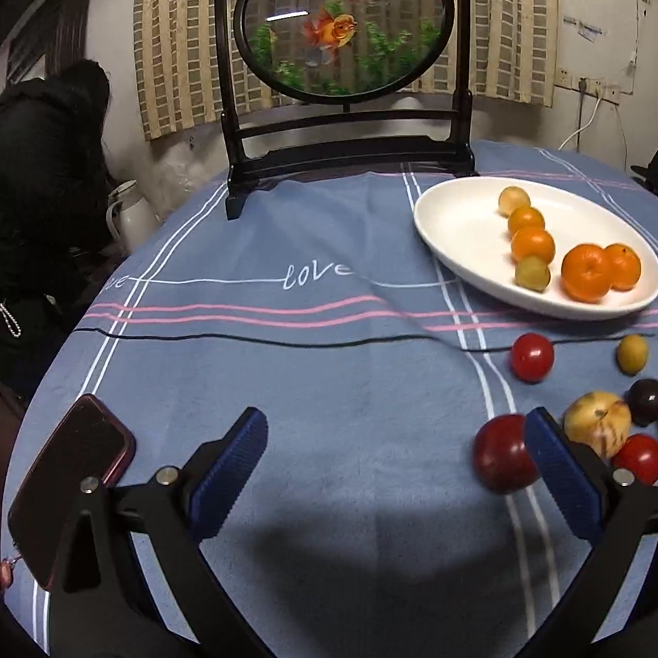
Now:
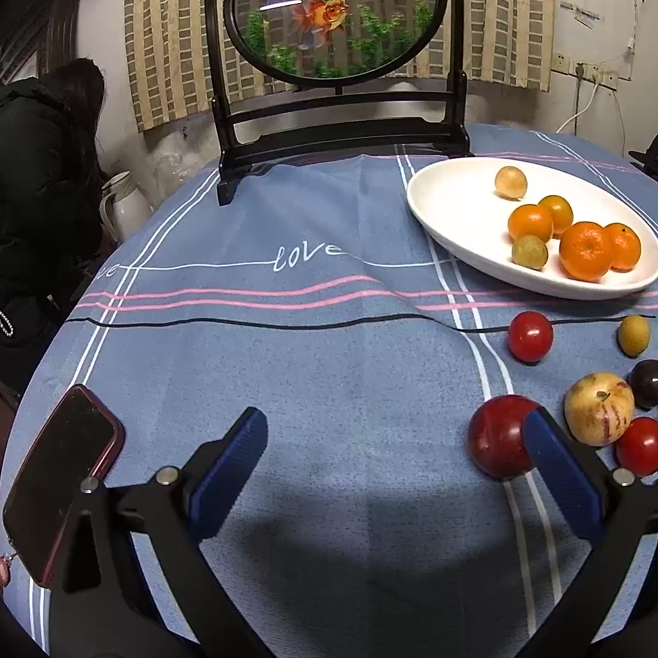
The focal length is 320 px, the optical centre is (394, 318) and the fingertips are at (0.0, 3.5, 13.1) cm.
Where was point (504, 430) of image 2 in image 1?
[506, 447]
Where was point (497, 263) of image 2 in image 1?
[500, 285]
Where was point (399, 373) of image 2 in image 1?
[405, 392]
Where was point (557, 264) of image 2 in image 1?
[559, 285]
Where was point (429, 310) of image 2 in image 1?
[435, 330]
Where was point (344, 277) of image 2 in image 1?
[352, 297]
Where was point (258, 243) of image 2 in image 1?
[266, 260]
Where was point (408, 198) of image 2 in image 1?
[415, 218]
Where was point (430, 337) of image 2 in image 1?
[436, 357]
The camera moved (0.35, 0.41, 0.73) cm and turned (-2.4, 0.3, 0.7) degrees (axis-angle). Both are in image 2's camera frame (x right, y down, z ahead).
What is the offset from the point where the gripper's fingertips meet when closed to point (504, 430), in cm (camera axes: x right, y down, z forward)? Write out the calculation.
In image 1: (506, 447)
Lens distortion: too large to triangulate
Depth by eye ~ 11.8 cm
Right of the camera ~ 4.4 cm
Down from the camera ~ 4.5 cm
Offset = (right, down, depth) - fingertips = (4.4, 4.5, 11.8) - (0.0, 3.5, 13.1) = (4.4, 1.0, -1.3) cm
Between the fingers? maybe
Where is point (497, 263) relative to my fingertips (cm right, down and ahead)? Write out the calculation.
In image 1: (500, 285)
Lens distortion: small
Without the rotation = (500, 285) rotated by (2.4, -0.3, -0.7) degrees = (498, 270)
Shift in y = 270 - 263 = 7 px, too small to triangulate
Depth by eye ~ 19.0 cm
Right of the camera ~ 6.4 cm
Down from the camera ~ -3.4 cm
Offset = (right, down, depth) - fingertips = (6.4, -3.4, 19.0) - (0.0, 3.5, 13.1) = (6.4, -6.9, 5.9) cm
Between the fingers? no
